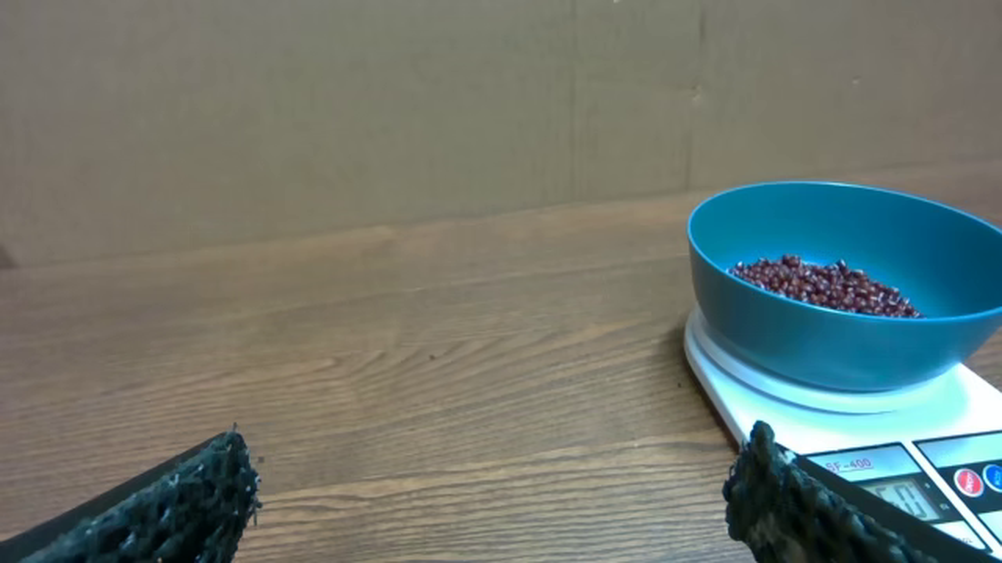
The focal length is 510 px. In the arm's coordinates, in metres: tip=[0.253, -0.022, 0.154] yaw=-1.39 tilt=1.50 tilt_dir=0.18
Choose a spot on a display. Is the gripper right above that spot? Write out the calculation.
Display: pixel (899, 491)
Spot straight below the gripper: below the image
Offset right in the image ~ 0.184 m
Offset up in the image ~ 0.092 m
Image right, in the arm's axes = (cos(yaw), sin(yaw)) = (cos(-1.39), sin(-1.39)) = (0.180, -0.984)
Image up, in the arm's axes = (-sin(yaw), cos(yaw)) = (0.984, 0.180)
Move = offset right * image right + offset up * image up = 0.184 * (0.180, -0.984) + 0.092 * (0.984, 0.180) = (0.124, -0.164) m
Goal = tip + move = (0.253, -0.022) + (0.124, -0.164) = (0.377, -0.186) m
Length of the move = sqrt(0.124**2 + (-0.164)**2) = 0.206 m
Lined up (within 0.02 m)? 0.206 >= 0.02, so no
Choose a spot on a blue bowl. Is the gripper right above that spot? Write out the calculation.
Blue bowl: pixel (924, 247)
Spot straight below the gripper: below the image
Offset right in the image ~ 0.262 m
Offset up in the image ~ 0.220 m
Image right, in the arm's axes = (cos(yaw), sin(yaw)) = (cos(-1.39), sin(-1.39)) = (0.180, -0.984)
Image up, in the arm's axes = (-sin(yaw), cos(yaw)) = (0.984, 0.180)
Move = offset right * image right + offset up * image up = 0.262 * (0.180, -0.984) + 0.220 * (0.984, 0.180) = (0.264, -0.218) m
Goal = tip + move = (0.253, -0.022) + (0.264, -0.218) = (0.517, -0.240) m
Length of the move = sqrt(0.264**2 + (-0.218)**2) = 0.342 m
Lined up (within 0.02 m)? 0.342 >= 0.02, so no
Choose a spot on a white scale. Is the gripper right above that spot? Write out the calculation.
White scale: pixel (905, 440)
Spot straight below the gripper: below the image
Offset right in the image ~ 0.204 m
Offset up in the image ~ 0.120 m
Image right, in the arm's axes = (cos(yaw), sin(yaw)) = (cos(-1.39), sin(-1.39)) = (0.180, -0.984)
Image up, in the arm's axes = (-sin(yaw), cos(yaw)) = (0.984, 0.180)
Move = offset right * image right + offset up * image up = 0.204 * (0.180, -0.984) + 0.120 * (0.984, 0.180) = (0.155, -0.179) m
Goal = tip + move = (0.253, -0.022) + (0.155, -0.179) = (0.408, -0.201) m
Length of the move = sqrt(0.155**2 + (-0.179)**2) = 0.237 m
Lined up (within 0.02 m)? 0.237 >= 0.02, so no
